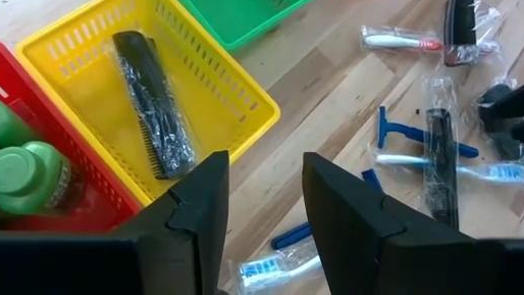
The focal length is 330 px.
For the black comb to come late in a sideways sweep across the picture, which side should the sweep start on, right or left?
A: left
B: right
B
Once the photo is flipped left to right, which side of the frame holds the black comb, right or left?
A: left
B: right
B
